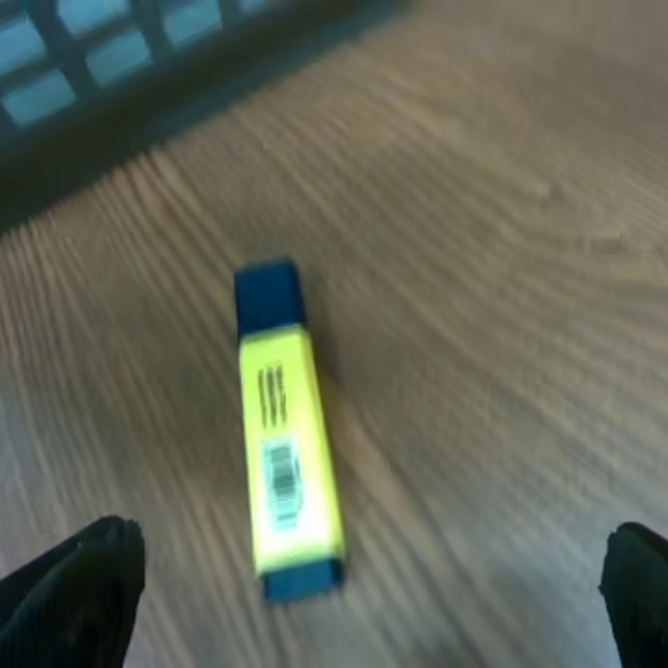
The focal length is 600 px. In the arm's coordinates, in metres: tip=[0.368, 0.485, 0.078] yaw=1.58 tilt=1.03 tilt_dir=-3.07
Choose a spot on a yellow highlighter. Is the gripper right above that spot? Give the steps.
Yellow highlighter: pixel (290, 462)
Where the gripper would land: (410, 630)
Offset right in the picture ≈ -0.034 m
Offset up in the picture ≈ 0.043 m
Picture right, in the arm's axes = (cos(yaw), sin(yaw)) = (cos(1.58), sin(1.58)) = (-0.009, 1.000)
Picture up, in the arm's axes = (-sin(yaw), cos(yaw)) = (-1.000, -0.009)
Move = offset right × picture right + offset up × picture up = -0.034 × (-0.009, 1.000) + 0.043 × (-1.000, -0.009) = (-0.043, -0.034) m
Target = tip + move = (0.368, 0.485) + (-0.043, -0.034) = (0.325, 0.451) m
Length of the move = √((-0.043)² + (-0.034)²) = 0.055 m
Lined up (within 0.02 m)? 0.055 ≥ 0.02, so no
